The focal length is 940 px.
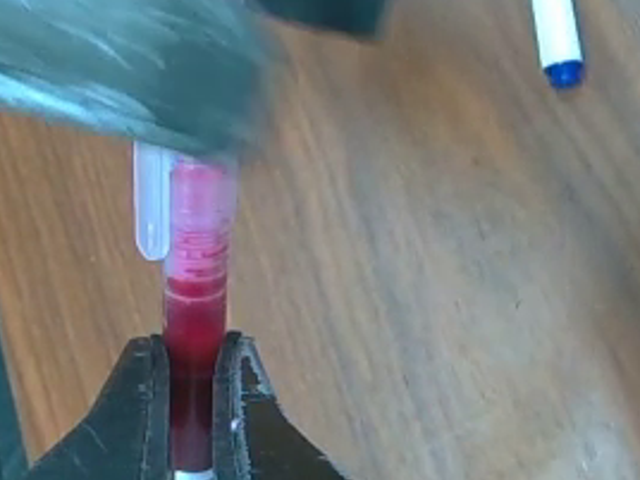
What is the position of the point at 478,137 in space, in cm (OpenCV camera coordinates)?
(4.3, -2.8, 26.5)

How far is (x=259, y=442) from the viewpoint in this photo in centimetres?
9.8

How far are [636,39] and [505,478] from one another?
0.387 feet

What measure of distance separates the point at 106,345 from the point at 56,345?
2.3 cm

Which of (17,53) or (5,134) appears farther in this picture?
(5,134)

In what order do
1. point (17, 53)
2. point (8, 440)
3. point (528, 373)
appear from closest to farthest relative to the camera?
point (17, 53) < point (528, 373) < point (8, 440)

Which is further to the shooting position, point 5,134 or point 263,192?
point 5,134

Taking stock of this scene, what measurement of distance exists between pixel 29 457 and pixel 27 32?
27.7 centimetres

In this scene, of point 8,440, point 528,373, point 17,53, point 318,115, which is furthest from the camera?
point 8,440

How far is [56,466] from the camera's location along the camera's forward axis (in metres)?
0.09

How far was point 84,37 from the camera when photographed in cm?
8.6

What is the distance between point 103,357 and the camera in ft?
1.05

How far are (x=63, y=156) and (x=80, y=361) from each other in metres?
0.07

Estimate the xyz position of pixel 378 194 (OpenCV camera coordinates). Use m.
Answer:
(0.016, -0.013, 0.278)

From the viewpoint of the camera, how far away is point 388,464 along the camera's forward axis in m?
0.27

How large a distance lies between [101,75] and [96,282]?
0.25 metres

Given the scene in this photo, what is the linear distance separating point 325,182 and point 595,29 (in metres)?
0.09

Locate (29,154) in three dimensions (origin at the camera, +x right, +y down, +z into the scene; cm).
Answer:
(-10.9, -3.2, 34.4)

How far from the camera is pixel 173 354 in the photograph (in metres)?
0.13

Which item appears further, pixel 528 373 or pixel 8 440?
pixel 8 440

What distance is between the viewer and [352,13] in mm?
159

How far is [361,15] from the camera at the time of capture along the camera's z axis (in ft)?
0.52

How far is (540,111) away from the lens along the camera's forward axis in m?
0.26
